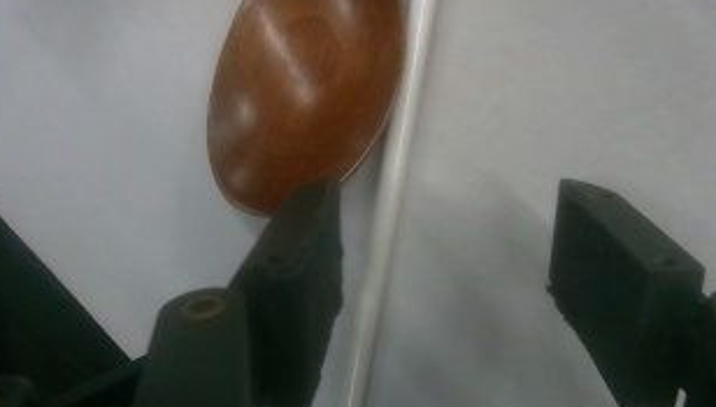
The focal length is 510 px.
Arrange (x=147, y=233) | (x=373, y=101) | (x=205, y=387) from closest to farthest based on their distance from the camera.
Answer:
1. (x=205, y=387)
2. (x=373, y=101)
3. (x=147, y=233)

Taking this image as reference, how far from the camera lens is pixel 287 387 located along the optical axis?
68 millimetres

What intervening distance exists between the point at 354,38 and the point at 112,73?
6.5 centimetres

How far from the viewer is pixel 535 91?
0.389ft

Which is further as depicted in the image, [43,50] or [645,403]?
[43,50]

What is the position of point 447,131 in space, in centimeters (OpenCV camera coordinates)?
(2.2, -1.8, 12.1)

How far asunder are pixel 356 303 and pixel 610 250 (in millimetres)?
67

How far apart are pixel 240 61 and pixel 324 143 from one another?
0.085ft

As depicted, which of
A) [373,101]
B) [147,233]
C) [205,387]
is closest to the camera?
[205,387]

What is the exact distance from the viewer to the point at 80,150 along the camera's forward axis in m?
0.131

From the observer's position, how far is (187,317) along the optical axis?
63 mm

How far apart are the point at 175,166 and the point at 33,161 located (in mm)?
36

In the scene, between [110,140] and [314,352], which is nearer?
[314,352]

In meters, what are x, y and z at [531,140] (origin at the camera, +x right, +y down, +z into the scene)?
(0.042, -0.015, 0.119)

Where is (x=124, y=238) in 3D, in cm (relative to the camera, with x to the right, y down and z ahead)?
(-5.7, 0.8, 13.0)

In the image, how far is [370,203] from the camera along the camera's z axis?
4.86 inches

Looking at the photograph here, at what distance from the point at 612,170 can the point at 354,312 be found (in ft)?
0.233

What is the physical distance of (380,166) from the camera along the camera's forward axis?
0.404ft

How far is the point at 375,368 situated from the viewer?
0.123 metres

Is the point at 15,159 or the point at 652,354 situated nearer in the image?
the point at 652,354

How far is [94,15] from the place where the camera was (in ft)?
0.429

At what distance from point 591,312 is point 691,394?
0.017 m

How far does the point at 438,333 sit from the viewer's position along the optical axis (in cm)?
12.2
